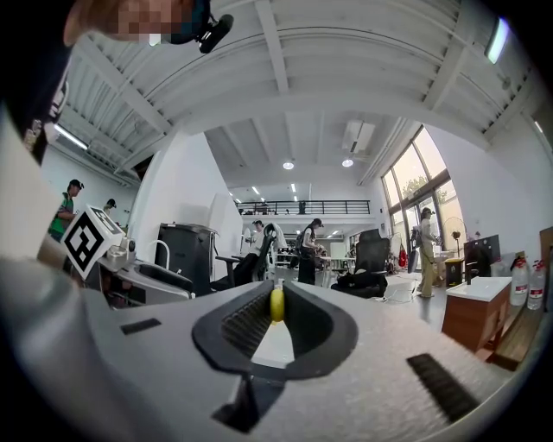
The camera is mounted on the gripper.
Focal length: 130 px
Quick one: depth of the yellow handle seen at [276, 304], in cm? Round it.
Around 9 cm
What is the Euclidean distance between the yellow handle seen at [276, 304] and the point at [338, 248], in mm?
Around 2608 mm
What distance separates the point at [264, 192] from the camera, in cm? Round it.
Around 676 cm
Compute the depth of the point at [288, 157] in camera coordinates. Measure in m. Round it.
Around 5.55 m
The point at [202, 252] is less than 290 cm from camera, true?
Yes
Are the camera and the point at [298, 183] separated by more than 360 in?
No
